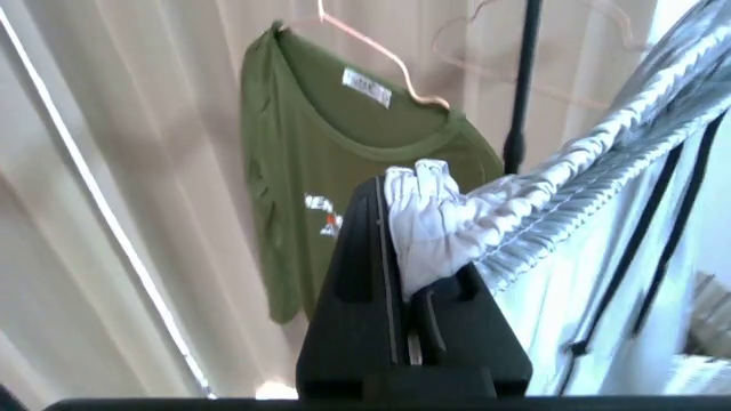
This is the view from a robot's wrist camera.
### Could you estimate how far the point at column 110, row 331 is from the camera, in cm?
78

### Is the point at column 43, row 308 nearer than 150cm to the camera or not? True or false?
True

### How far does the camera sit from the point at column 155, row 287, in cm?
78

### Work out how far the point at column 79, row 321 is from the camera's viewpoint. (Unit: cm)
73

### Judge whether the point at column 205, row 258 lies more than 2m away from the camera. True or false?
False

